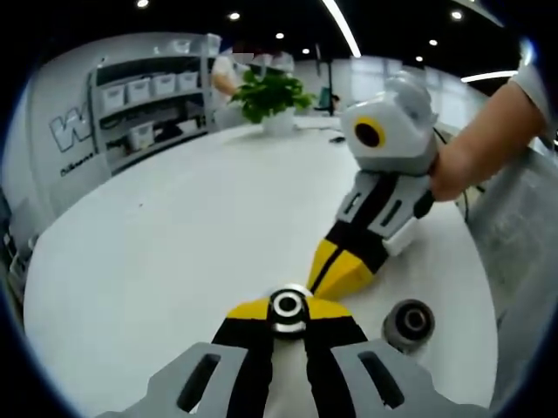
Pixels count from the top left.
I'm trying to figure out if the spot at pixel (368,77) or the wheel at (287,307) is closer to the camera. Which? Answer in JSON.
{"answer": "wheel at (287,307)"}
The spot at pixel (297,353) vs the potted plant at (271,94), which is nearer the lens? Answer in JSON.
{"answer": "spot at pixel (297,353)"}
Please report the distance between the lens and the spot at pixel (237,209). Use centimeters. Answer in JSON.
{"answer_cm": 26.5}
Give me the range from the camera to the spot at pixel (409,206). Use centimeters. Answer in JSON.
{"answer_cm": 11.5}
